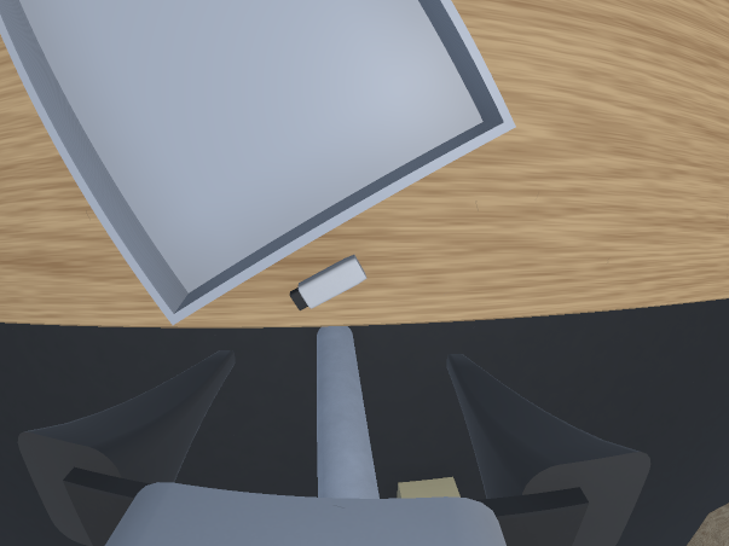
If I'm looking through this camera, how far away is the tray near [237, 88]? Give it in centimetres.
21.3

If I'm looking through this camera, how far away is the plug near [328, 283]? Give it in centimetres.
24.7

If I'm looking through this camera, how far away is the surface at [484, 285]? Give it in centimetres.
26.9

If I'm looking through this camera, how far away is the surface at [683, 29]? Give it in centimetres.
21.9

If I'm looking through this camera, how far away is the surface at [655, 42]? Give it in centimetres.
22.3

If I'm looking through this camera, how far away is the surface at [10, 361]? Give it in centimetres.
100.2

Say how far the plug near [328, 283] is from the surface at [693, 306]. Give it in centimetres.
146.4

